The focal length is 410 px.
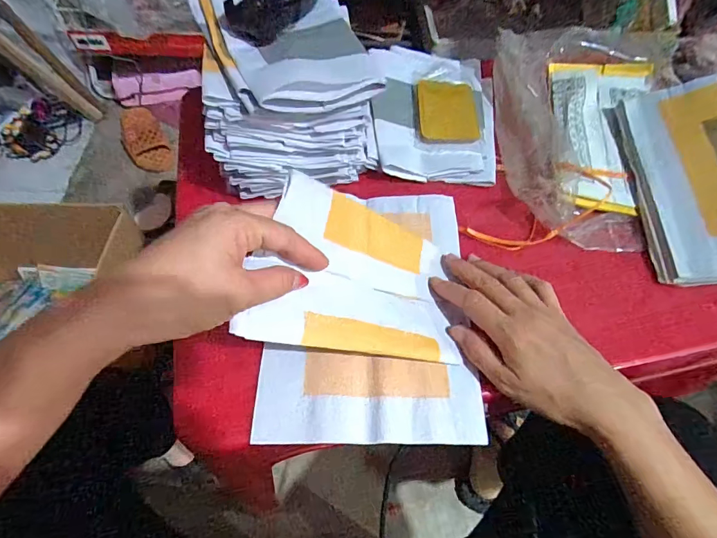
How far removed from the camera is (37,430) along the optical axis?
20.5 cm

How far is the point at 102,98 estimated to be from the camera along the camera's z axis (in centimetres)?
122.8

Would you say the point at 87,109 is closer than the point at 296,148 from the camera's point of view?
No

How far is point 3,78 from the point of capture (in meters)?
1.184

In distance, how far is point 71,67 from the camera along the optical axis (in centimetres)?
116.9

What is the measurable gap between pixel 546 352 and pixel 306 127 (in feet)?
0.879

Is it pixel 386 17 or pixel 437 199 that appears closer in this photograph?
pixel 437 199

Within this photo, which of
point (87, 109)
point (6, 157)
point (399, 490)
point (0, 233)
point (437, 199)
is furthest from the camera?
point (87, 109)

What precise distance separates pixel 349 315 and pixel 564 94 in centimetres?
42.5

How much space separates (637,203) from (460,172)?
18.4 cm

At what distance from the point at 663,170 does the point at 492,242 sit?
0.198m

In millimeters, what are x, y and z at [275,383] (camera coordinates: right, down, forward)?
(-66, 90, 321)

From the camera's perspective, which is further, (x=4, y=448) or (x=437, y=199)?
(x=437, y=199)

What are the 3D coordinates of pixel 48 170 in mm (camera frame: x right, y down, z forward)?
(-836, -266, 1091)

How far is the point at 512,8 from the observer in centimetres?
125.2

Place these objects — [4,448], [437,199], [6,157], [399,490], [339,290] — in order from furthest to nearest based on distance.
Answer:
[6,157]
[399,490]
[437,199]
[339,290]
[4,448]

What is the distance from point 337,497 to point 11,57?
4.546 ft

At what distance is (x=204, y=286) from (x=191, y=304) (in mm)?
11

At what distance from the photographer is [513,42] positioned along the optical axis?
50.2cm

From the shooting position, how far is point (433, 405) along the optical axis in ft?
1.041

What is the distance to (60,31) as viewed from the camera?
3.703ft

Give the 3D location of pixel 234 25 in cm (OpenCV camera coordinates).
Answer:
(-11.2, -22.0, 36.7)

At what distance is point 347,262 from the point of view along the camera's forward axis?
1.040 ft
